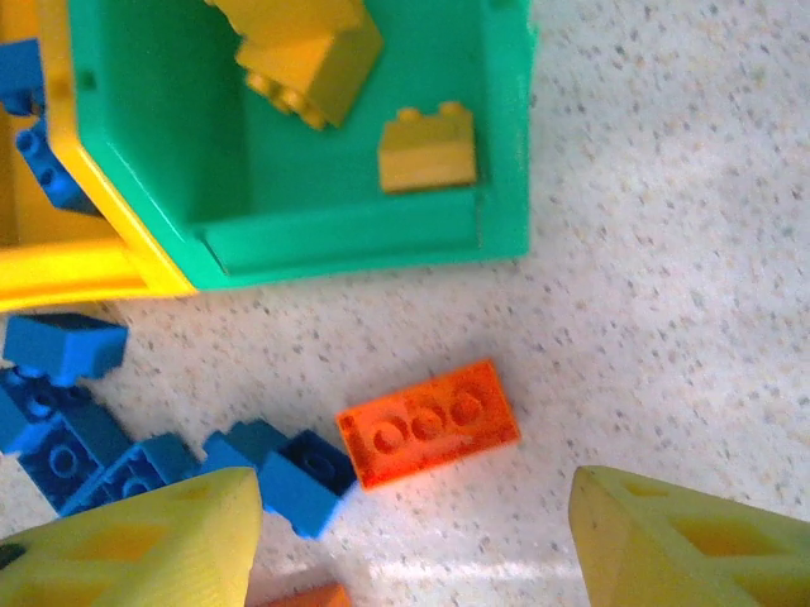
1. How wide must the gripper open to fit around the orange brick?
0.03 metres
2. How long is the orange brick at its longest point?
0.06 metres
3. Tell me the distance between the camera and the green bin.
0.16 metres
4. Tell me the distance between the camera and the orange brick.
0.19 metres
